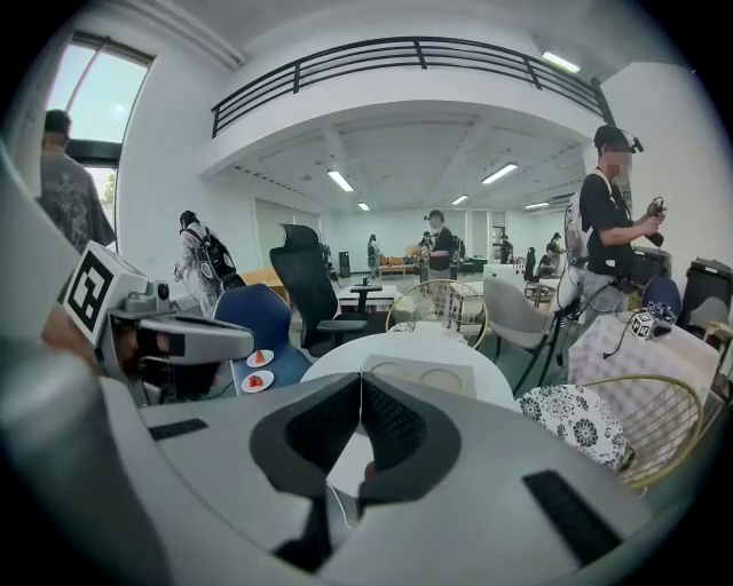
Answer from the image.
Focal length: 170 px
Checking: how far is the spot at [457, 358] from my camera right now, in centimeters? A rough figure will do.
42 cm
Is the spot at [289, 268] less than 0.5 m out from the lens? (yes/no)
no
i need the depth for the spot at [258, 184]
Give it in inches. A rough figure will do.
114 in
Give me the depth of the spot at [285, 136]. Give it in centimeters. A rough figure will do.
152 cm
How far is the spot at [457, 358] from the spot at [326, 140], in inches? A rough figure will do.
108 in
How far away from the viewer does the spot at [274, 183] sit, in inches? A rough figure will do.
131 in
